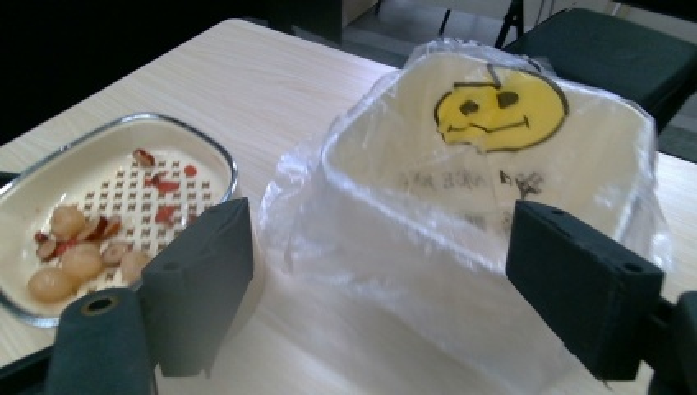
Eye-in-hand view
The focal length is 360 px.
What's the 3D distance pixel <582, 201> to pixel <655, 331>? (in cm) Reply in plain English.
From pixel <582, 201> to pixel <655, 331> it is 24.2 centimetres.
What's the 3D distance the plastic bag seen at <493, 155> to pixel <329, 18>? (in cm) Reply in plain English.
From the plastic bag seen at <493, 155> to pixel <329, 18> it is 141.9 centimetres.
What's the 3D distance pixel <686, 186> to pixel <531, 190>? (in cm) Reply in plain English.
From pixel <686, 186> to pixel <531, 190> it is 20.4 centimetres.
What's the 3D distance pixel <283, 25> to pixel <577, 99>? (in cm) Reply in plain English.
From pixel <283, 25> to pixel <577, 99> it is 169.3 centimetres.
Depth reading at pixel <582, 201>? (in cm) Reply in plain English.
The distance from the camera to pixel <582, 201> is 27.1 centimetres.
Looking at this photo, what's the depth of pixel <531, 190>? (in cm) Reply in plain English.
From where the picture was taken, pixel <531, 190> is about 30.0 centimetres away.
